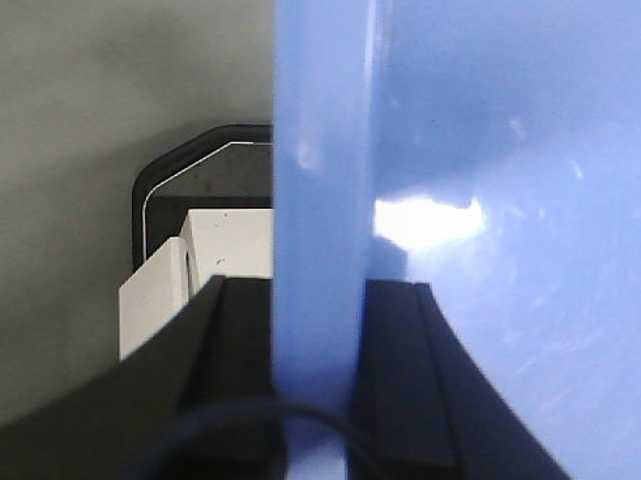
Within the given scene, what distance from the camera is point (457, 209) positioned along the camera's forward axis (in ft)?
0.54

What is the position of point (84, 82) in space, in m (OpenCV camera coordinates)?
(-0.342, -0.228, 0.916)

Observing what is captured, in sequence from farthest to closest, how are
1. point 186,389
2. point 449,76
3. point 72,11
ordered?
1. point 72,11
2. point 449,76
3. point 186,389

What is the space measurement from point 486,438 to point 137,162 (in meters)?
0.97

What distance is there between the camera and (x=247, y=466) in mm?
78

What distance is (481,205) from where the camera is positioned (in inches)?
6.51

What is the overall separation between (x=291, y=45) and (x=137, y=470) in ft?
0.16

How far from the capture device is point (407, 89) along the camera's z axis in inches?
5.96

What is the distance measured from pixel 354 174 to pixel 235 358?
0.03 meters

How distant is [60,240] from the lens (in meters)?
1.01

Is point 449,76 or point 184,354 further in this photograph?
point 449,76

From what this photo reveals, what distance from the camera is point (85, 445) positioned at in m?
0.07

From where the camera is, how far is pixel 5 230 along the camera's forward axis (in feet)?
3.26

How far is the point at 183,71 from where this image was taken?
0.94m

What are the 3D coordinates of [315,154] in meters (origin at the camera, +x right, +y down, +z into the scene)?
(-0.001, -0.011, 0.083)

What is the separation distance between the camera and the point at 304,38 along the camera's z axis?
0.08m

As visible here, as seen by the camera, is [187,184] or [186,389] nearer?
[186,389]

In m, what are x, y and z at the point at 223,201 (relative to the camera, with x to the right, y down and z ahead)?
(-0.144, -0.058, 0.961)

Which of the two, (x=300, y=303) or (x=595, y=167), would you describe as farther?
(x=595, y=167)

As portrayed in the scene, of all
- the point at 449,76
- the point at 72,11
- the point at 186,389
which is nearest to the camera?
the point at 186,389

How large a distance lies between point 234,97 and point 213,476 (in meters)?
0.96

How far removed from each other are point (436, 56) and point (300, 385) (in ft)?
0.30

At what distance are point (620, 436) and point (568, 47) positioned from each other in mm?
110
